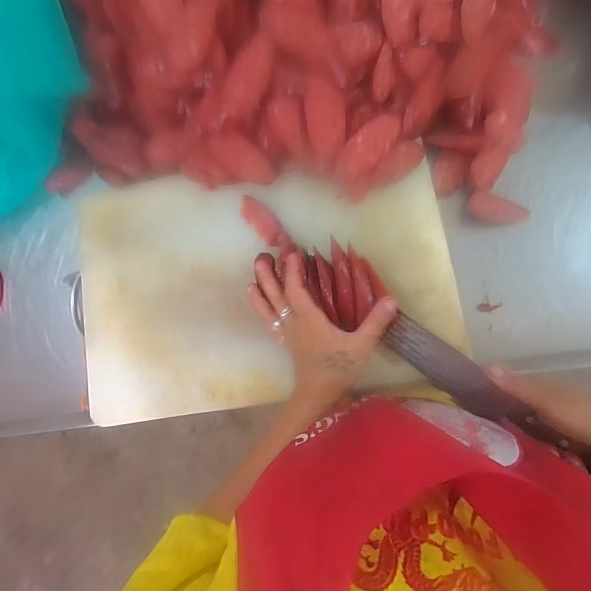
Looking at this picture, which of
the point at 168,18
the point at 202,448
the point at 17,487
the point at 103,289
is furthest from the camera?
the point at 17,487

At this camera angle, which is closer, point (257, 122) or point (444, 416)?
point (444, 416)

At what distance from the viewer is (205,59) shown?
0.357 meters

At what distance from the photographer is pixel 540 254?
41.4cm

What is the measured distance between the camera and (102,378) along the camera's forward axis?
17.15 inches

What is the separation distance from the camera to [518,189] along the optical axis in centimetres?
41.6

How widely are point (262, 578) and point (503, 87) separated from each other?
0.494m

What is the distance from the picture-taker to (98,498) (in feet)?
4.493

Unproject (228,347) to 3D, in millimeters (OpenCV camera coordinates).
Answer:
(-79, 61, 423)

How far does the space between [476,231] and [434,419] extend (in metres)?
0.235

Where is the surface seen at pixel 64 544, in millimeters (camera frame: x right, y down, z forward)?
(-897, 966, 1382)

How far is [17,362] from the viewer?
49.6cm

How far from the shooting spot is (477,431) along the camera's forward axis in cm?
28.7

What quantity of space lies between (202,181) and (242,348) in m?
0.208

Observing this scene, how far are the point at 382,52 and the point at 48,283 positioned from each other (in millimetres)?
506

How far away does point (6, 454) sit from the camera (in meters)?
1.442

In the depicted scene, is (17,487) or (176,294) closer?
(176,294)

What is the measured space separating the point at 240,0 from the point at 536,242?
0.404 m

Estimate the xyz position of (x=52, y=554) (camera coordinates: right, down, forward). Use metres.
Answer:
(-0.950, 1.010, 1.387)

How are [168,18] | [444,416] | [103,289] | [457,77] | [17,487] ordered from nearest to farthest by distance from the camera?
[444,416], [168,18], [457,77], [103,289], [17,487]

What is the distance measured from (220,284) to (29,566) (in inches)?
67.80

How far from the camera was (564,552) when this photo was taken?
0.606 feet

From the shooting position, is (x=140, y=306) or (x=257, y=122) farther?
(x=140, y=306)
